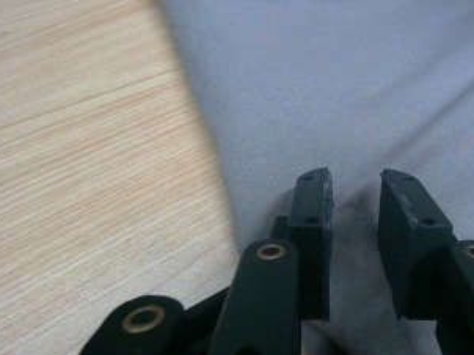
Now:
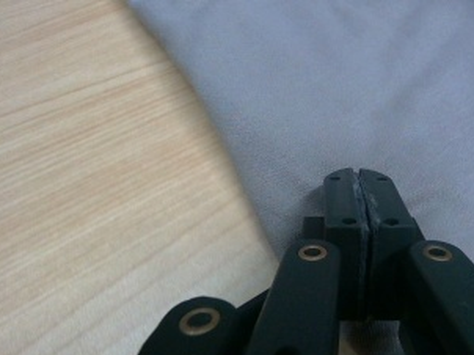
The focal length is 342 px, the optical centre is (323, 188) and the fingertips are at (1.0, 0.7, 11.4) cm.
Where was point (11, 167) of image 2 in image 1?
[20, 180]
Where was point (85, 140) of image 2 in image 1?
[96, 153]
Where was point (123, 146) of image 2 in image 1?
[135, 161]
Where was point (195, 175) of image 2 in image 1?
[210, 194]
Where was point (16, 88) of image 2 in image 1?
[26, 95]
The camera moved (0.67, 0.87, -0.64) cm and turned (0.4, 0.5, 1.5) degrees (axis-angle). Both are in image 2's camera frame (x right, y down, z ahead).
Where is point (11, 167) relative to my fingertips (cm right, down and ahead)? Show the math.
In image 1: (20, 180)
Lens distortion: small
With the camera's turn undone = (20, 180) rotated by (-0.4, -0.5, -1.5) degrees = (15, 190)
Disparity in y = 190 - 167 = 23 px
Pixels from centre = 190 - 188 = 2 px
Depth = (focal length * move down - pixels from centre * move ahead) / disparity = (342 * 0.87 - 2 * (-0.64)) / 23 = (297.54 - (-1.28)) / 23 = 298.82 / 23 = 13.0 cm
Right of the camera = (x - centre x) * depth / focal length = (11 - 323) * 13.0 / 342 = -11.9 cm
Down from the camera = (y - centre y) * depth / focal length = (167 - 188) * 13.0 / 342 = -0.8 cm
Offset = (right, down, depth) - fingertips = (-11.9, -0.8, 13.0) - (1.0, 0.7, 11.4) = (-12.9, -1.5, 1.6) cm
Between the fingers? no
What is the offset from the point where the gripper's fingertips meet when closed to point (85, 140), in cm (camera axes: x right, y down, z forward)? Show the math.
In image 1: (96, 153)
Lens distortion: small
With the camera's turn undone = (96, 153) rotated by (-0.4, -0.5, -1.5) degrees = (91, 161)
Disparity in y = 161 - 140 = 21 px
Pixels from centre = 161 - 188 = -27 px
Depth = (focal length * move down - pixels from centre * move ahead) / disparity = (342 * 0.87 - (-27) * (-0.64)) / 21 = (297.54 - 17.28) / 21 = 280.26 / 21 = 13.3 cm
Right of the camera = (x - centre x) * depth / focal length = (85 - 323) * 13.3 / 342 = -9.3 cm
Down from the camera = (y - centre y) * depth / focal length = (140 - 188) * 13.3 / 342 = -1.9 cm
Offset = (right, down, depth) - fingertips = (-9.3, -1.9, 13.3) - (1.0, 0.7, 11.4) = (-10.3, -2.6, 1.9) cm
Between the fingers? no
